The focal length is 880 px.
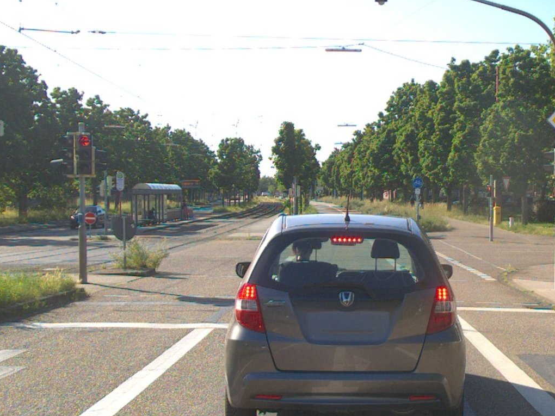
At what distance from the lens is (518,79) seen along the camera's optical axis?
175ft

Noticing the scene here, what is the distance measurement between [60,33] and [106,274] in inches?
223

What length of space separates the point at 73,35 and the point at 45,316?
33.4 feet

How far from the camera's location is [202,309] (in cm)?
1445

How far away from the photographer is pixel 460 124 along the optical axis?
6612 cm

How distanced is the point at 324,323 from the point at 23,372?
4325 millimetres

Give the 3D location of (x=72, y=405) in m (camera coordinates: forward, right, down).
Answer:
(7.25, -1.63, 1.51)

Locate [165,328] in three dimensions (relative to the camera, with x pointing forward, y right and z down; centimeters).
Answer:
(1214, -151, 156)

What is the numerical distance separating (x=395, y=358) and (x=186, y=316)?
27.1 ft

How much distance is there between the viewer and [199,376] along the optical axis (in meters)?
8.54

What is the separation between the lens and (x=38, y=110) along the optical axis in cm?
8116

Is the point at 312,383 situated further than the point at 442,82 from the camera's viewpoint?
No

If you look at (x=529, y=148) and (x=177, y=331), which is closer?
(x=177, y=331)

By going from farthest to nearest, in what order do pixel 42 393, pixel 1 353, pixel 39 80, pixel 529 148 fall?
pixel 39 80, pixel 529 148, pixel 1 353, pixel 42 393

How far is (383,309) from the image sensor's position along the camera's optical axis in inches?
223

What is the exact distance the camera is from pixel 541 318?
1351 cm

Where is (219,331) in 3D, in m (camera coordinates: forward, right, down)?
(11.70, -0.75, 1.55)

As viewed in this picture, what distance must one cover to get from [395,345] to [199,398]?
7.91 feet

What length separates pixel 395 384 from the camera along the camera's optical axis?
560cm

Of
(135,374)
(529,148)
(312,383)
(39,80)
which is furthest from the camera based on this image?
(39,80)

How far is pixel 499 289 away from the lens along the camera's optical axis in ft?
62.2

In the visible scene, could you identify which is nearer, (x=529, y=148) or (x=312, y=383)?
(x=312, y=383)

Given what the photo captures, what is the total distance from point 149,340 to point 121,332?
0.78 meters
